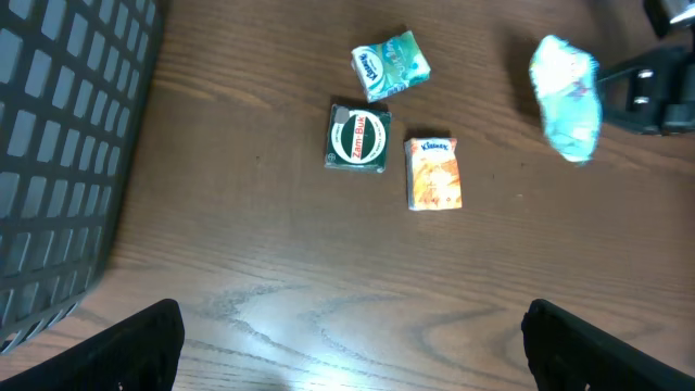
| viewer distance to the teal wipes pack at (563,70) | 0.304 m |
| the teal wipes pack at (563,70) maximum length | 0.105 m |
